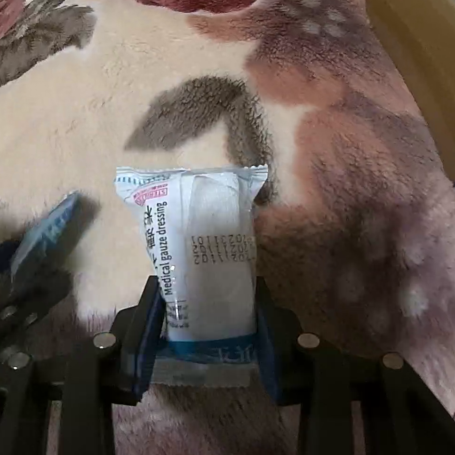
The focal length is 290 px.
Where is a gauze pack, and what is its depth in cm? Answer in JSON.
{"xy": [195, 220], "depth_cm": 9.9}
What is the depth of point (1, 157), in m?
0.211
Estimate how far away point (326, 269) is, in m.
0.121
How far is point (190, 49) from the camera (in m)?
0.179
